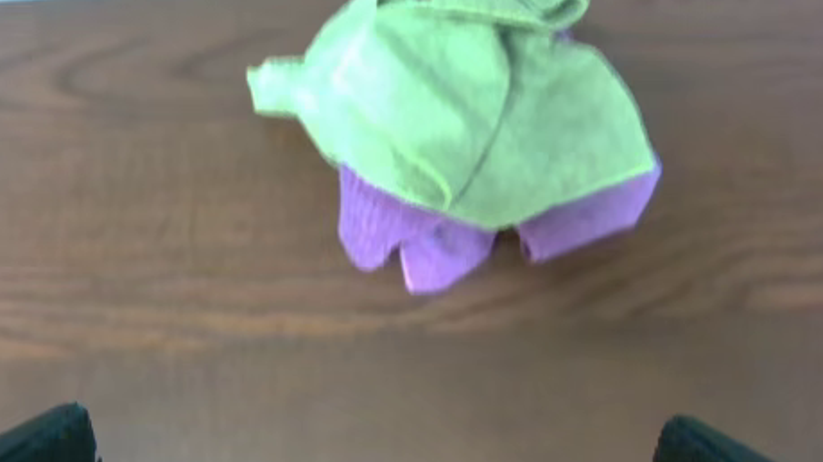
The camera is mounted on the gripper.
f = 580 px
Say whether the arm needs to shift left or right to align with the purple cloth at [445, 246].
right
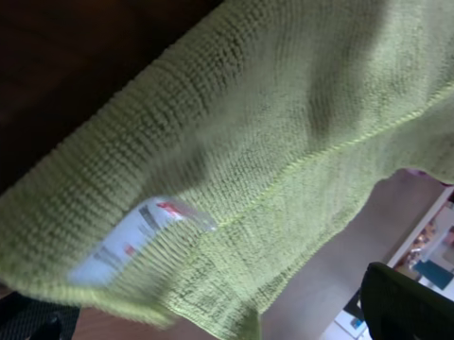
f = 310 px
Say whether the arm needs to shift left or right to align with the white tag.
left
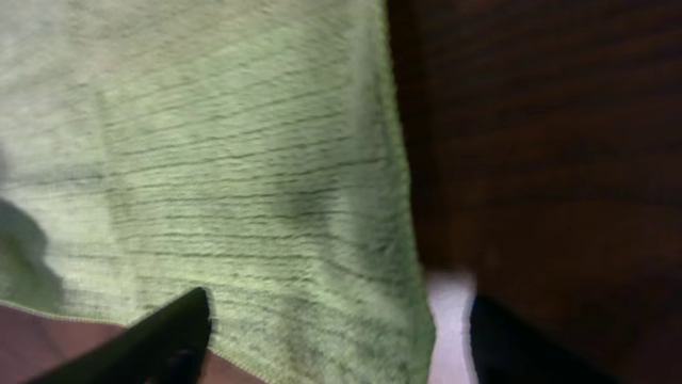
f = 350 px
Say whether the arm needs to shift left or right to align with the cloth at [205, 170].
left
